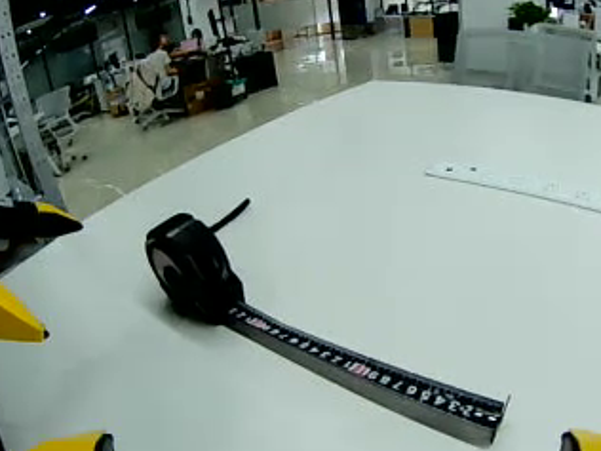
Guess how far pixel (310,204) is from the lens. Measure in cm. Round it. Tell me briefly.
From where the picture was taken, pixel (310,204) is about 50 centimeters away.

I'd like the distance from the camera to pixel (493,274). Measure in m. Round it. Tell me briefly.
Pixel (493,274) is at a depth of 0.33 meters.

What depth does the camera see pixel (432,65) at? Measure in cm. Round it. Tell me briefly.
Pixel (432,65) is at a depth of 474 centimeters.

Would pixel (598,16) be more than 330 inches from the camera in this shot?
no

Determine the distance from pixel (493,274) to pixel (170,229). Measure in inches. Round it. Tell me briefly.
The actual distance between pixel (493,274) and pixel (170,229) is close to 11 inches.

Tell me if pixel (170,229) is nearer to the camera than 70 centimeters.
yes

